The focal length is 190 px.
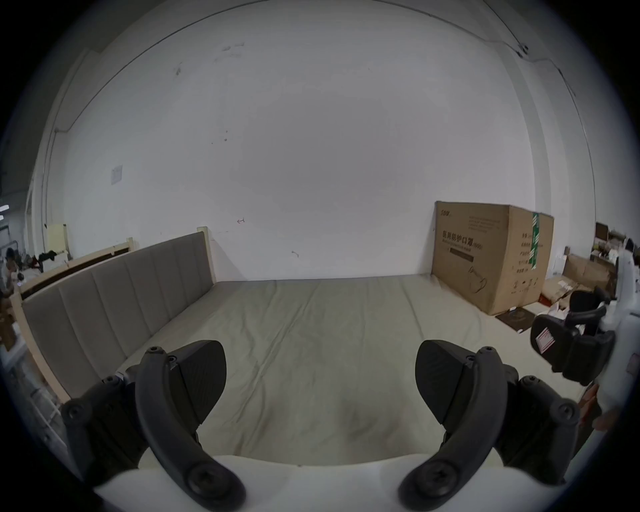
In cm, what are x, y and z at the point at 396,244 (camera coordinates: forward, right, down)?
(113.5, 47.8, -8.1)

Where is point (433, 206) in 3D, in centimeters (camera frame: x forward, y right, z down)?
(106.8, 73.6, -33.1)

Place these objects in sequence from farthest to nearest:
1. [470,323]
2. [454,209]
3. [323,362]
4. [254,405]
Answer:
[454,209] → [470,323] → [323,362] → [254,405]

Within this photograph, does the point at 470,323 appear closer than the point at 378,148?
Yes

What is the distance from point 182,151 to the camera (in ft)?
3.120

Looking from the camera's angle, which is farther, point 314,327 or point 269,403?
point 314,327

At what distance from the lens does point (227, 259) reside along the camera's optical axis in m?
1.156

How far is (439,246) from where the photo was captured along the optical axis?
1065mm

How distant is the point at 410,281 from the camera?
3.429ft

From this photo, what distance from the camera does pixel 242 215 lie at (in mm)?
1089

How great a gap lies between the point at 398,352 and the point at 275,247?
89.3 centimetres

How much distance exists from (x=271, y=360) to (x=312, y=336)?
6.81 inches

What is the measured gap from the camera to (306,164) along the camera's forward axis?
1016mm

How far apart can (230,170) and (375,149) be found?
89.5cm

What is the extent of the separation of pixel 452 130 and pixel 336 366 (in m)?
1.524

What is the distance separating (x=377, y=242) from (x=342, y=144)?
63.2 centimetres

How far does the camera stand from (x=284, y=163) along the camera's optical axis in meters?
1.014

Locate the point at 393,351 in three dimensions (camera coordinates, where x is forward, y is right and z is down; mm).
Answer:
(520, 229, 296)

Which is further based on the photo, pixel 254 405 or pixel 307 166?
pixel 307 166

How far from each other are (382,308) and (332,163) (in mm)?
825

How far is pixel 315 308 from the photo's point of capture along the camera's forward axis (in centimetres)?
81.7

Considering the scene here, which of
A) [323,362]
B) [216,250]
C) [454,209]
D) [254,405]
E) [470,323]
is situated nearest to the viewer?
[254,405]

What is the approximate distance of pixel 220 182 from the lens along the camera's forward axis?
1.032 m
